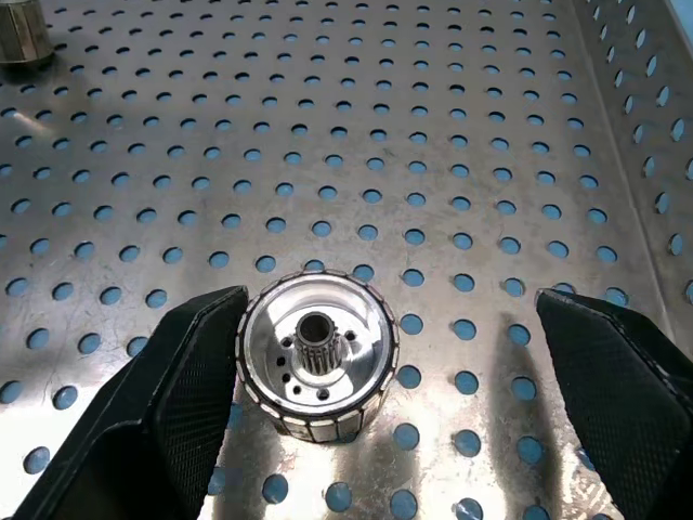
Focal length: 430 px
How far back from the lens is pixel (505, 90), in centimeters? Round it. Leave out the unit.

17

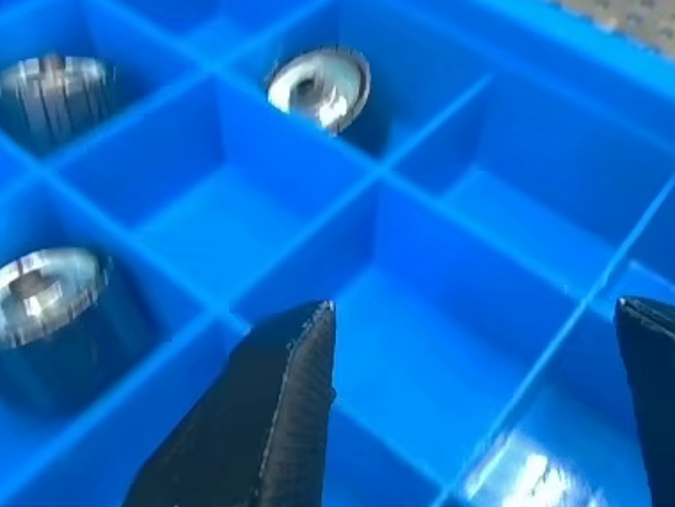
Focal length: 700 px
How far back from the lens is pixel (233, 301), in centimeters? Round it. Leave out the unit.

15

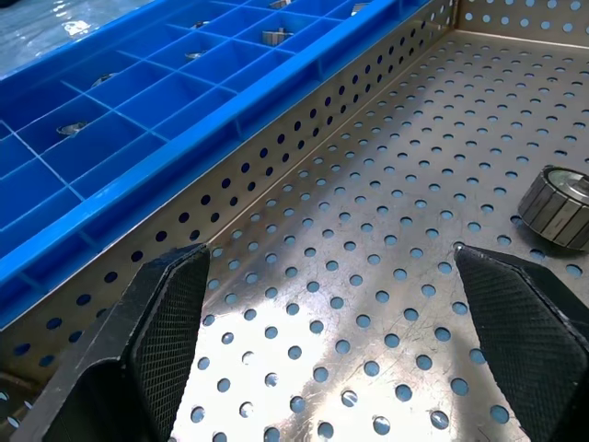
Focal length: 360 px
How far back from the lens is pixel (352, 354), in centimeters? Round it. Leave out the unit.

15

